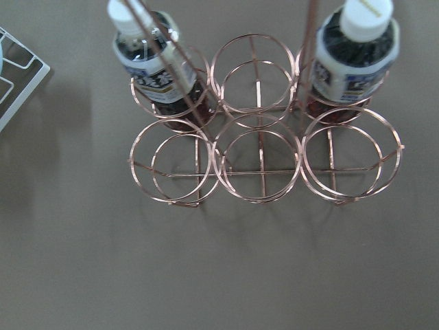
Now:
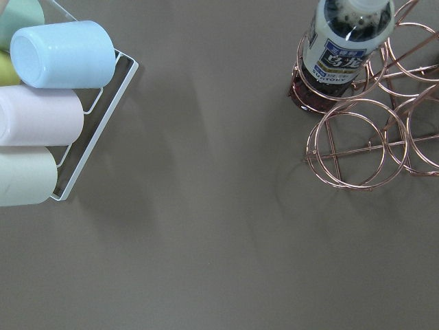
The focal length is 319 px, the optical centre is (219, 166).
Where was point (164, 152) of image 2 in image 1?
[53, 149]
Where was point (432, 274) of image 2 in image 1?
[267, 308]
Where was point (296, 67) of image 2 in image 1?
[132, 83]
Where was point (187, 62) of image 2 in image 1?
[90, 71]
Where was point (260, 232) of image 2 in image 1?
[119, 237]
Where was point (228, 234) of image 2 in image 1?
[91, 234]
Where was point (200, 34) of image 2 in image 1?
[106, 47]
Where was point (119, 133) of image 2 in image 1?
[20, 126]
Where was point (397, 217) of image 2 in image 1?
[244, 244]
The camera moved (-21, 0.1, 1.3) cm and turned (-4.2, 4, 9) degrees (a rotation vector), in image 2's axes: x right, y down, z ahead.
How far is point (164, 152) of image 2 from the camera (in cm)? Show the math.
Same point in image 1: (53, 149)
Lens distortion: small
With the camera's turn undone = (53, 149) rotated by (4.2, -4, -9) degrees = (20, 154)
Shift in x = 20 - 164 = -144 px
Pixels from centre = 20 - 219 = -199 px
Depth = (focal length * move right - pixels from centre * move ahead) / shift = (319 * (-21) - (-199) * 1.3) / (-144) = (-6699 - (-258.7)) / (-144) = -6440.3 / (-144) = 44.7 cm
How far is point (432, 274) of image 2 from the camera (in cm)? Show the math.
Same point in image 1: (267, 308)
Lens distortion: small
With the camera's turn undone = (267, 308) rotated by (4.2, -4, -9) degrees = (262, 273)
Shift in x = 262 - 432 = -170 px
Pixels from centre = 262 - 219 = 43 px
Depth = (focal length * move right - pixels from centre * move ahead) / shift = (319 * (-21) - 43 * 1.3) / (-170) = (-6699 - 55.9) / (-170) = -6754.9 / (-170) = 39.7 cm
